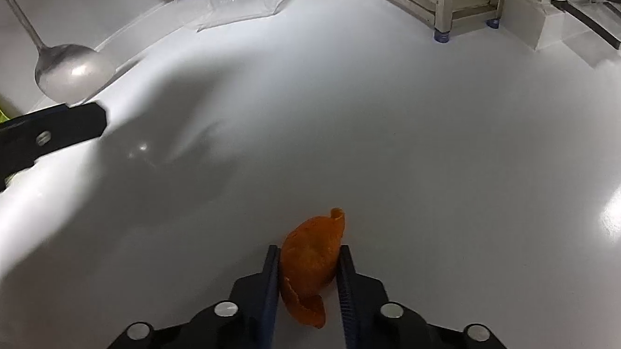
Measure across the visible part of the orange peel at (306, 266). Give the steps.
Physical span: about 4.4 cm
Edges: (295, 320), (317, 216)
Span in the image = sqrt((317 - 295)^2 + (320 - 216)^2) = 106 px
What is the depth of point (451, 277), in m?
0.113
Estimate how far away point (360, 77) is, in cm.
18.1
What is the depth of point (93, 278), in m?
0.150
